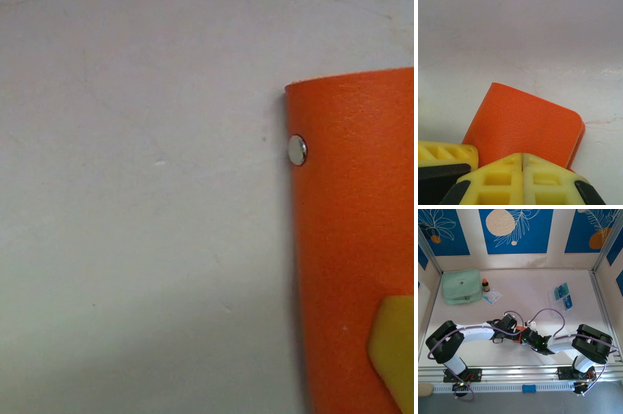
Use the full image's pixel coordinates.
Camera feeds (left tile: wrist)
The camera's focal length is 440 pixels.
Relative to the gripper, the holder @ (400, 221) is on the right.
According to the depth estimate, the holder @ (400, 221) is 4 inches from the camera.
